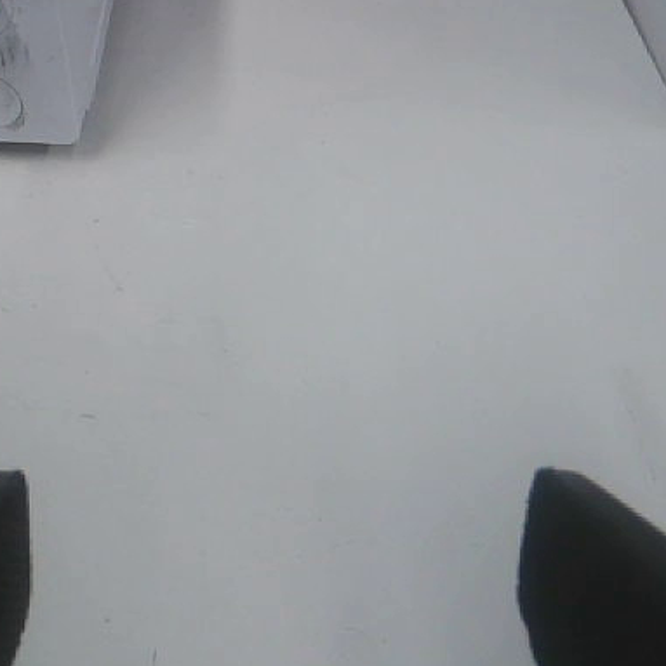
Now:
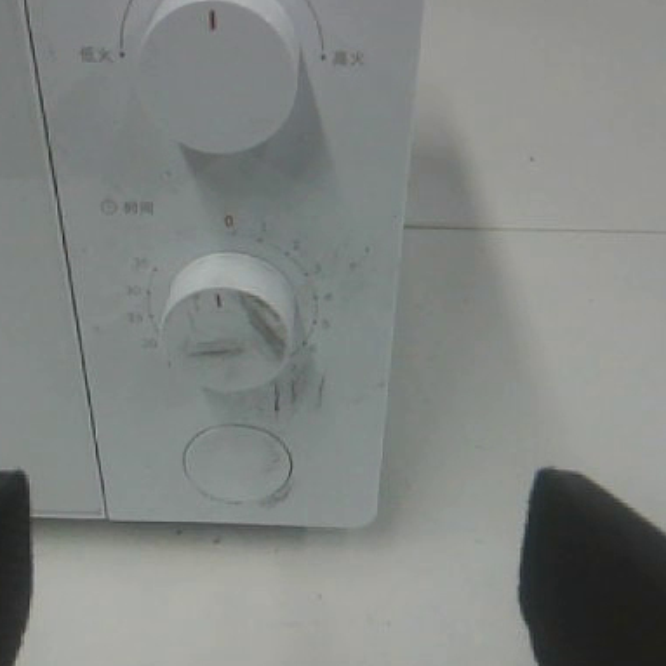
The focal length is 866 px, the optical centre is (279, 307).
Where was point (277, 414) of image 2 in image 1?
[4, 68]
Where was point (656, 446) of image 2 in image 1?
[282, 106]
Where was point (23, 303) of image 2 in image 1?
out of view
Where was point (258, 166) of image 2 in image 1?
out of view
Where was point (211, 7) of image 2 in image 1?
out of view
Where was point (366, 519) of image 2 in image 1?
[74, 138]
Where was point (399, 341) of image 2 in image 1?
[137, 40]
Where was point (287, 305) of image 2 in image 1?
out of view
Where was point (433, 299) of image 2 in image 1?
[170, 11]
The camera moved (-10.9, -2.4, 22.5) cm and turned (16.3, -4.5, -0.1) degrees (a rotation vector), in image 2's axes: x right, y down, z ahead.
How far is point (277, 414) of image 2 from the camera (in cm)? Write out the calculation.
Match in image 1: (4, 68)
Lens distortion: small
Without the rotation = (4, 68) rotated by (-16.3, 4.5, 0.1) degrees = (86, 322)
Disparity in x = 86 − 277 = -191 px
Pixels from centre = 86 − 279 = -193 px
Depth = (focal length × move right − pixels from centre × move ahead) / disparity = (866 × (-10.9) − (-193) × 22.5) / (-191) = (-9439.4 − (-4342.5)) / (-191) = -5096.9 / (-191) = 26.7 cm
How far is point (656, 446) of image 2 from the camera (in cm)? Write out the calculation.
Match in image 1: (282, 106)
Lens distortion: small
Without the rotation = (282, 106) rotated by (-16.3, 4.5, 0.1) degrees = (350, 356)
Disparity in x = 350 − 656 = -306 px
Pixels from centre = 350 − 279 = 71 px
Depth = (focal length × move right − pixels from centre × move ahead) / disparity = (866 × (-10.9) − 71 × 22.5) / (-306) = (-9439.4 − 1597.5) / (-306) = -11036.9 / (-306) = 36.1 cm
